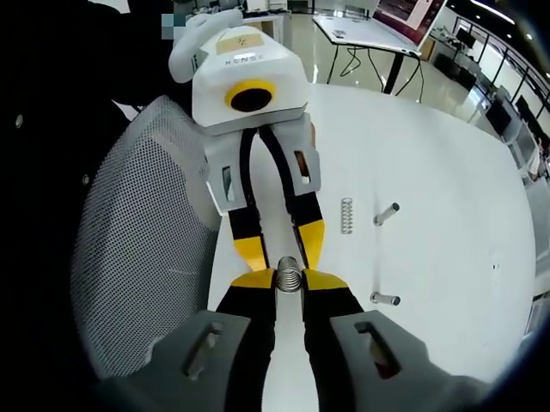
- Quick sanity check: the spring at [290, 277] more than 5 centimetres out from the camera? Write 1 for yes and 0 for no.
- 1
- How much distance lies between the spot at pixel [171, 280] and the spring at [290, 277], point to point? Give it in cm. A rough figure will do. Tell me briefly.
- Roughly 18 centimetres.
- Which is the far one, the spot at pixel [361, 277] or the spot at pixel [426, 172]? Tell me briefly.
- The spot at pixel [426, 172], I'd say.
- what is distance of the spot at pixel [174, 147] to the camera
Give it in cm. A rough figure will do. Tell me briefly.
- Its depth is about 21 centimetres.
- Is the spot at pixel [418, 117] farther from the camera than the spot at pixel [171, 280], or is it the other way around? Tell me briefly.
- Looks like the spot at pixel [418, 117].
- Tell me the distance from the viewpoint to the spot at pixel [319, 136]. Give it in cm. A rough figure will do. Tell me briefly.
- 34 centimetres or so.
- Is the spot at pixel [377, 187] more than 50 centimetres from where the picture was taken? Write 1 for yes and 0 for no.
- 0
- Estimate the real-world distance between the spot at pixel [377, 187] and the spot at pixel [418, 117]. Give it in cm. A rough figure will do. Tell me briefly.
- About 31 centimetres, straight-line.
